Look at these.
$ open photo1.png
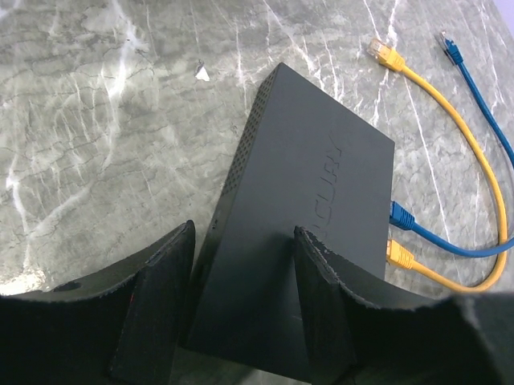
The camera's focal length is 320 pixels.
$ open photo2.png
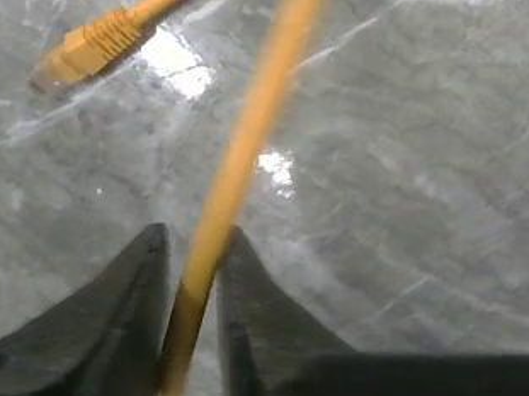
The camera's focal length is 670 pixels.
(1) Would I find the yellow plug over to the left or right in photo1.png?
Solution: Right.
